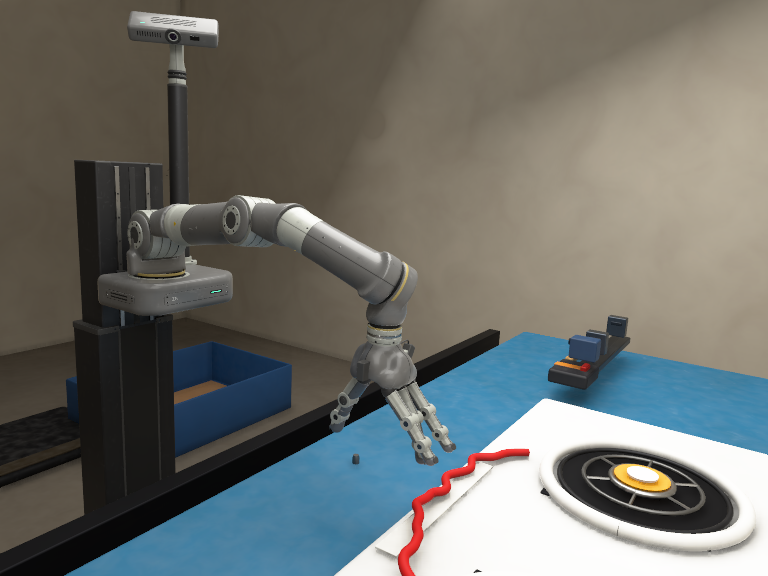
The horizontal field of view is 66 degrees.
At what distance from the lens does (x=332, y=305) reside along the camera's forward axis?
168.30 inches

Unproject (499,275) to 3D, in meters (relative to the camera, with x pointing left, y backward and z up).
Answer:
(-0.687, -3.516, 0.074)

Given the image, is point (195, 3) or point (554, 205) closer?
point (554, 205)

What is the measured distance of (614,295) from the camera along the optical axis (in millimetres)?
3161

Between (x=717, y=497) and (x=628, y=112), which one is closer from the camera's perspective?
(x=717, y=497)

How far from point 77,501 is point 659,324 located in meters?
2.82

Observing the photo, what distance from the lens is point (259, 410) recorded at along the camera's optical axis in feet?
10.38

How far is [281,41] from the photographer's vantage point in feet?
13.82

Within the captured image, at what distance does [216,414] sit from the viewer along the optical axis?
2.91 meters

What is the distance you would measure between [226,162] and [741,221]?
356.6 centimetres

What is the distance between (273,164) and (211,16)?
1.29m

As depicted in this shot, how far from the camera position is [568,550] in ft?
3.09

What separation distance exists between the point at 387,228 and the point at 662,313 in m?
1.74

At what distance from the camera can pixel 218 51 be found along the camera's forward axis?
180.24 inches

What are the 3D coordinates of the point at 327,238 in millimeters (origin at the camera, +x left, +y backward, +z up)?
(100, -1047, 88)

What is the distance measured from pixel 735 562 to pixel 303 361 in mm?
3459

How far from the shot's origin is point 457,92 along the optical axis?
351.0 centimetres

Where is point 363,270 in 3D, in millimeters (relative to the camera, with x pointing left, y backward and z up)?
(34, -979, 29)

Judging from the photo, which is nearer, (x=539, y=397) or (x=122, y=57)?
(x=539, y=397)

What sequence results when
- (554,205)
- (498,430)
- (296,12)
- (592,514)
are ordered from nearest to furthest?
(592,514) → (498,430) → (554,205) → (296,12)

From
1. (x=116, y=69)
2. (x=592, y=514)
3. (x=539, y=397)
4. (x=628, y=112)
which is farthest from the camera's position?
(x=116, y=69)

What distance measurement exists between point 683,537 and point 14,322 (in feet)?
14.21

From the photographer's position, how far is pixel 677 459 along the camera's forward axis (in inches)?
48.74
